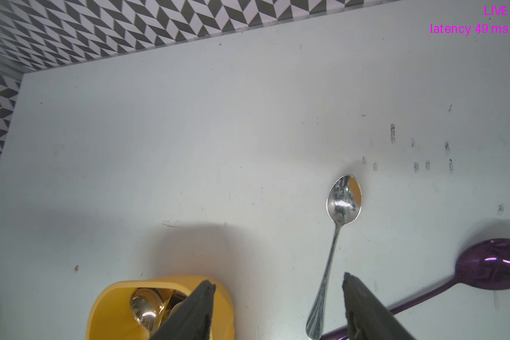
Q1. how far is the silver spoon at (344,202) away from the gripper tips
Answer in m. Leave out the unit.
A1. 0.150

